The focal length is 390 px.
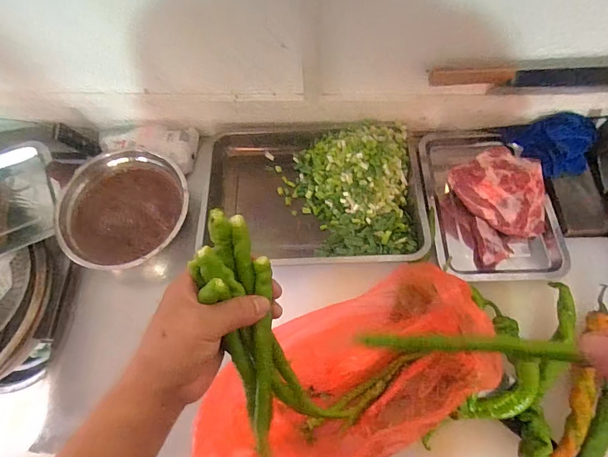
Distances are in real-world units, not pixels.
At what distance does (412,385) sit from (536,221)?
1.134ft

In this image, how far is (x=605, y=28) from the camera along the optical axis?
1.810 ft

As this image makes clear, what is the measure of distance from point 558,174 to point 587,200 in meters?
0.069

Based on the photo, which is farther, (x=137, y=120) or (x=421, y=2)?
(x=137, y=120)

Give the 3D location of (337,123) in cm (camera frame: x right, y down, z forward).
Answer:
(6.4, -20.4, 75.0)

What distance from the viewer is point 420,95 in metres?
0.674

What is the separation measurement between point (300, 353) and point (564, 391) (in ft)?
1.243

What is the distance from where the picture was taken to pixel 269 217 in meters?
0.724

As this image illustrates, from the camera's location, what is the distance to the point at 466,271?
2.185 ft

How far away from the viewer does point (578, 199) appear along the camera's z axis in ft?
2.253

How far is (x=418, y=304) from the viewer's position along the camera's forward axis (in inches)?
23.76

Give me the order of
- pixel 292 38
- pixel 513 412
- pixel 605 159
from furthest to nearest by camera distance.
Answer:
pixel 605 159, pixel 292 38, pixel 513 412

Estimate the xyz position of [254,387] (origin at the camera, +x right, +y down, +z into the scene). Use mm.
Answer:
(-45, 144, 350)

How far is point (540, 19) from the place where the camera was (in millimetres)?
555

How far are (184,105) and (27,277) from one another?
16.95 inches

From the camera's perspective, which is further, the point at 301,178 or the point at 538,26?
the point at 301,178

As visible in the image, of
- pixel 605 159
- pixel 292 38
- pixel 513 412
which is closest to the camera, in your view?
pixel 513 412

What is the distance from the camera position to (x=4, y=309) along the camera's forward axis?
74.3 centimetres

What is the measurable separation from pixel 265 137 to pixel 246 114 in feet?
0.218

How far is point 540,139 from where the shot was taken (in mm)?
712

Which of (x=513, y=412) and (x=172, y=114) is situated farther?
(x=172, y=114)

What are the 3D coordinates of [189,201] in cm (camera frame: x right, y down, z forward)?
(-20.4, -4.9, 69.0)

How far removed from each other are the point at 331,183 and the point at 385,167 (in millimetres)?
100
